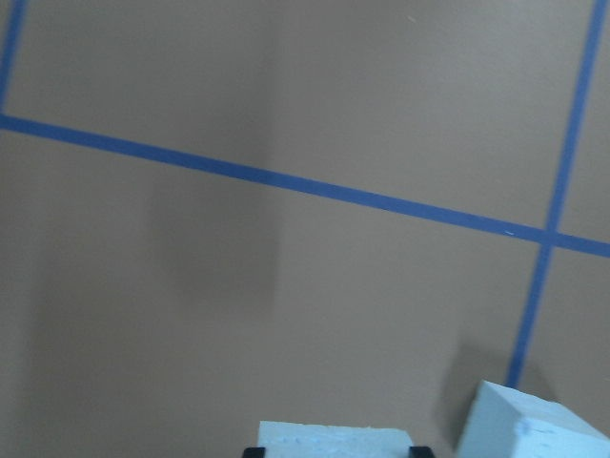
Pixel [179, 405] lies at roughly 31cm from the camera.
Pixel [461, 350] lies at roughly 31cm from the camera.
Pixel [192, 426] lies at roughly 31cm from the camera.
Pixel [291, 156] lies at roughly 30cm from the camera.
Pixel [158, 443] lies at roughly 31cm from the camera.
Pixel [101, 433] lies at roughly 31cm from the camera.
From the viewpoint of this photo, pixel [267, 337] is 31cm away.
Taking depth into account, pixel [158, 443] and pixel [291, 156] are 22cm apart.
